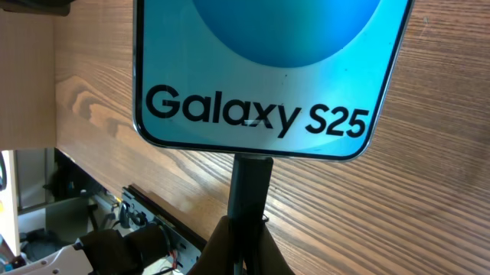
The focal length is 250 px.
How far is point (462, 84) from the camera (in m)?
0.207
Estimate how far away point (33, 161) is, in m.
1.961
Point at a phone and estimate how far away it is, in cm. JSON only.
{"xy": [262, 72], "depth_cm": 6.6}
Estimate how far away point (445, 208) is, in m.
0.223
